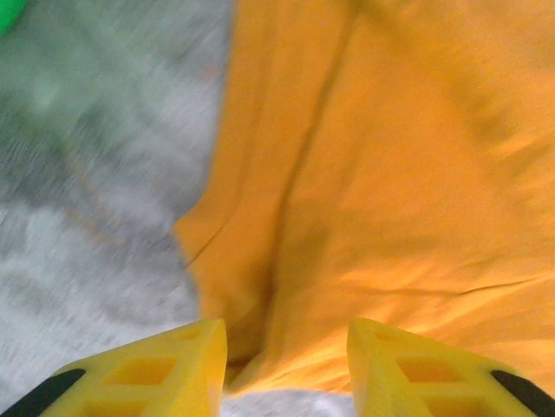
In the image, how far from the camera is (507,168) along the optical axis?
0.169 metres

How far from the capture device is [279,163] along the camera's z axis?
6.06 inches

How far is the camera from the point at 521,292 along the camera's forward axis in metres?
0.176

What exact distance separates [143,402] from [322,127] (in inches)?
5.02

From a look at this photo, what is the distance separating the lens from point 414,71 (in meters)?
0.156

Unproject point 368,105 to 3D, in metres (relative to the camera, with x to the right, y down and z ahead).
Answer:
(0.040, -0.048, 0.156)

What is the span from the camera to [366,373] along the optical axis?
0.073m

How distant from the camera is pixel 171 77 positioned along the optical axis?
0.474 feet

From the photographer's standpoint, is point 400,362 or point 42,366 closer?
point 400,362

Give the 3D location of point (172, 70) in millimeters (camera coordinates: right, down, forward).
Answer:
(-47, -59, 144)

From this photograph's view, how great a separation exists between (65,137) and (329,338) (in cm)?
14.6

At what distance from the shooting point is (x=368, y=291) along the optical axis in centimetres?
16.5

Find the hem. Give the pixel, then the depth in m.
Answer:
(212, 212), 0.152 m

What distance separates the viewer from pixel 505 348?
0.178m

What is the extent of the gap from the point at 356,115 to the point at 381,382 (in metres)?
0.120

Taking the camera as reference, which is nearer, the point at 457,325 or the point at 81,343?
the point at 81,343

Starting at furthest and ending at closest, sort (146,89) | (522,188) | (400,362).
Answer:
(522,188)
(146,89)
(400,362)

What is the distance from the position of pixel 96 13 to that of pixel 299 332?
162 mm
